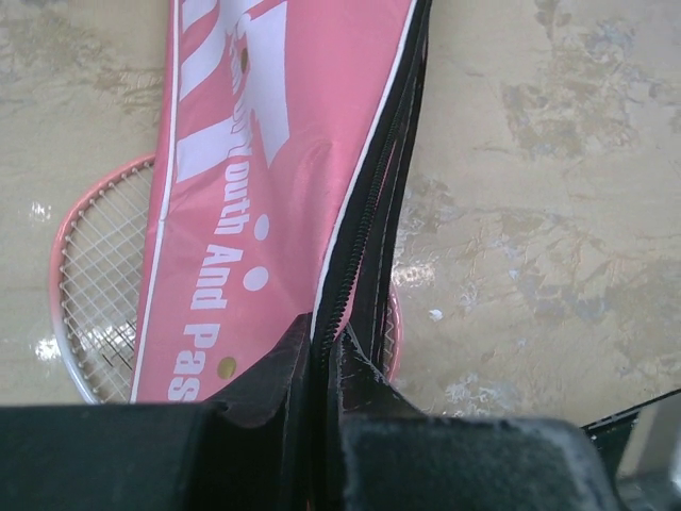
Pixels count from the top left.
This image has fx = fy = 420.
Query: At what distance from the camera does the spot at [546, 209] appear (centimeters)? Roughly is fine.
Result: 36 centimeters.
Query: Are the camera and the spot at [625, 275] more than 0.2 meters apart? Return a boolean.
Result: True
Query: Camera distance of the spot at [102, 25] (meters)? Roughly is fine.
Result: 0.32 meters.
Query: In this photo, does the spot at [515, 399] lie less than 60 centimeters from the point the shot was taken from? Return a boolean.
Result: True
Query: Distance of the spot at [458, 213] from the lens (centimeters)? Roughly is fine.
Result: 34 centimeters.
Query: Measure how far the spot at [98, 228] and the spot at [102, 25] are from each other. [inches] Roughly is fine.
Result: 7 inches.
